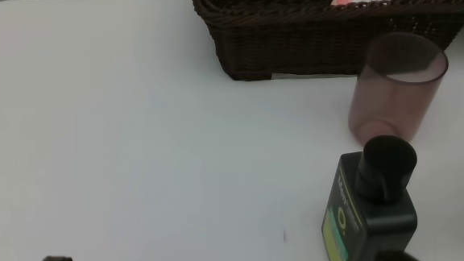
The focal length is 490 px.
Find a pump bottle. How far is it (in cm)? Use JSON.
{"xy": [369, 223], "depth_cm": 31.3}
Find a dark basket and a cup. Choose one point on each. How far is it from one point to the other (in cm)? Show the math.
Dark basket: pixel (295, 26), depth ~ 47.4 cm
Cup: pixel (395, 90), depth ~ 41.2 cm
Gap in the image plane ~ 10.0 cm
Depth gap = 47.4 - 41.2 = 6.2 cm
Straight-line distance = sqrt(gap in the image plane**2 + depth gap**2) = sqrt(10.0**2 + 6.2**2) = 11.8 cm
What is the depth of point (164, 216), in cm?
43.5
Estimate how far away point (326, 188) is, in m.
0.451
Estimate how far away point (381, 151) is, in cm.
30.7
